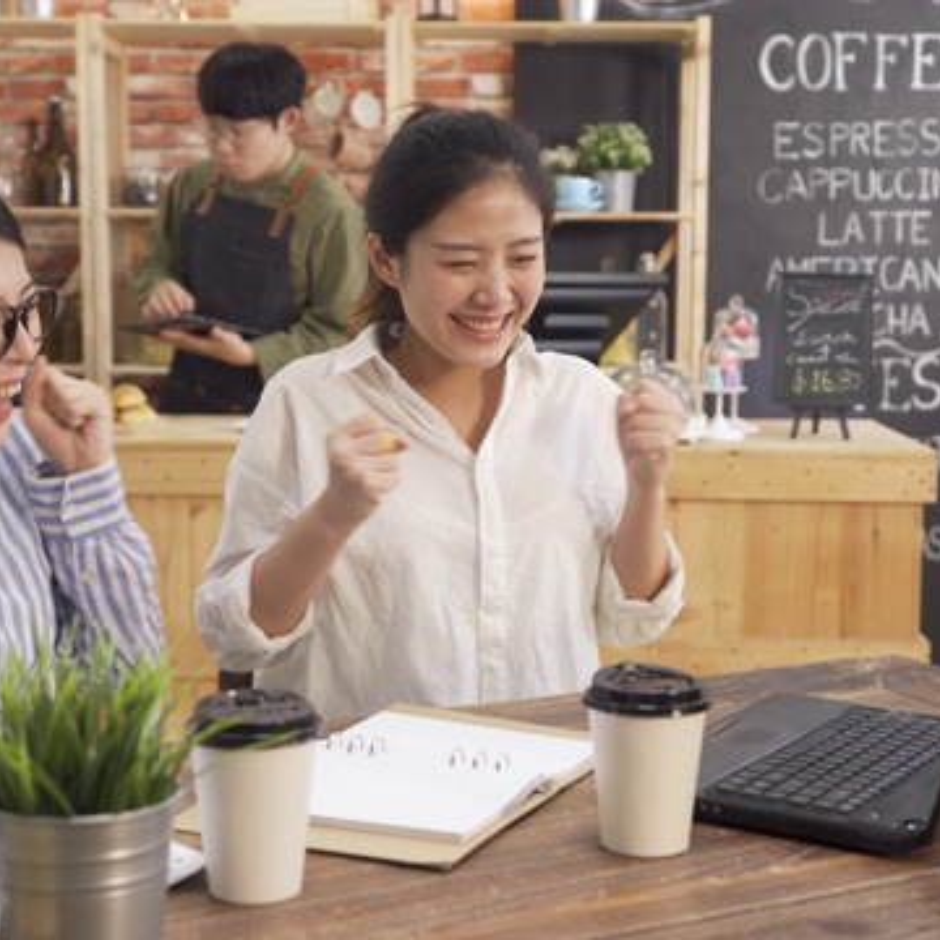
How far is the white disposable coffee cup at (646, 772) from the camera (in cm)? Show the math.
Endpoints: (652, 665), (624, 856)
Actual size ≈ 15.3 cm
Size in the image = √((652 − 624)² + (856 − 665)²) = 193 px
Focal length ≈ 1770 px
Distance from the camera = focal length × actual size / size in the image = 1770 × 15.3 / 193 = 140.3 cm
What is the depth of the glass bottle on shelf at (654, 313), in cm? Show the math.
Endpoints: (656, 251), (656, 360)
Actual size ≈ 28.5 cm
Size in the image = 360 − 251 = 109 px
Distance from the camera = focal length × actual size / size in the image = 1770 × 28.5 / 109 = 462.8 cm
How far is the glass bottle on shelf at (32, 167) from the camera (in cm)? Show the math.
Endpoints: (32, 118), (28, 206)
Actual size ≈ 25.9 cm
Size in the image = √((32 − 28)² + (206 − 118)²) = 88 px
Distance from the camera = focal length × actual size / size in the image = 1770 × 25.9 / 88 = 520.9 cm
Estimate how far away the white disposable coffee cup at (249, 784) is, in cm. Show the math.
Endpoints: (256, 689), (256, 905)
Actual size ≈ 15.6 cm
Size in the image = 905 − 689 = 216 px
Distance from the camera = focal length × actual size / size in the image = 1770 × 15.6 / 216 = 127.8 cm
